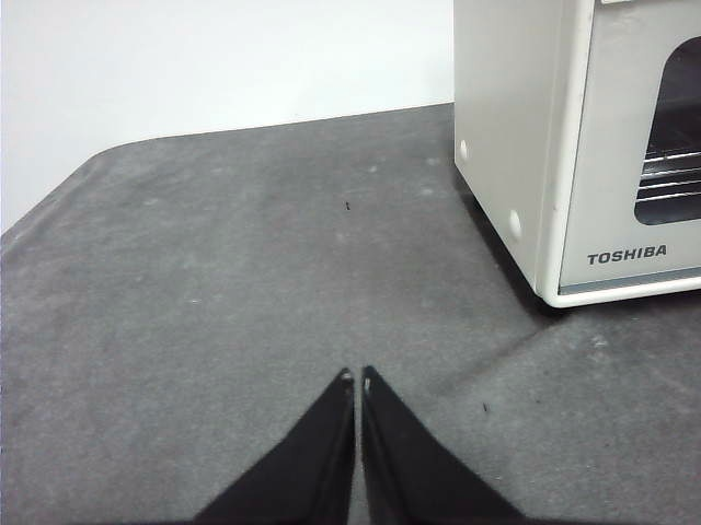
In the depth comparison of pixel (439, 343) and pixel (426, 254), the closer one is pixel (439, 343).
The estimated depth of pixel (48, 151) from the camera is 70 cm.
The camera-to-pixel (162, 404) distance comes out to 28 cm.
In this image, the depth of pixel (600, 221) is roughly 25 cm.
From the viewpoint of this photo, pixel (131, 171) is 61 cm away.
